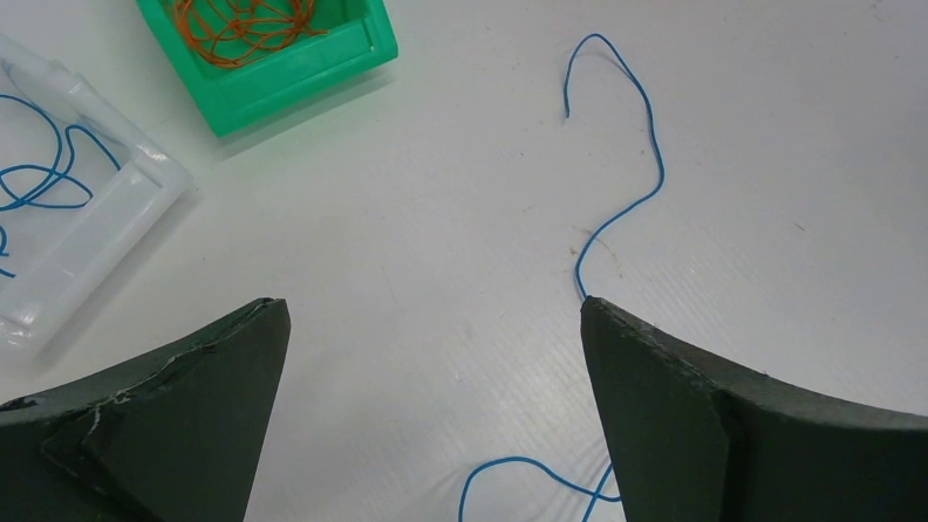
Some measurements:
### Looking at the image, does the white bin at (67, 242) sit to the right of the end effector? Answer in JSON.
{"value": false}

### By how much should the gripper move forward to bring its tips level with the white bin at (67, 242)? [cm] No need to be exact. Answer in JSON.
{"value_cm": 8}

